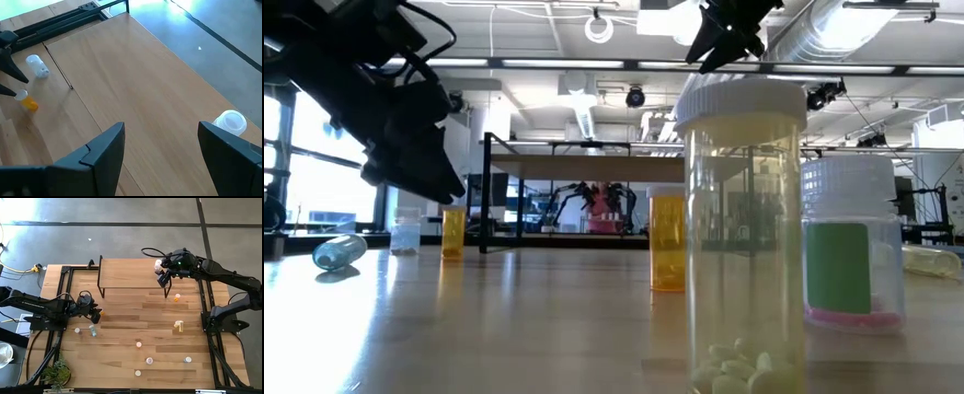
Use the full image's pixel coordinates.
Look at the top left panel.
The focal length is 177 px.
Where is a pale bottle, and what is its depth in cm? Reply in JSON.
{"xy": [230, 122], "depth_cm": 21.6}
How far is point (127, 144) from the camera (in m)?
0.255
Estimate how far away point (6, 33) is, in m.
0.387
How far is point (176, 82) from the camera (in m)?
0.314
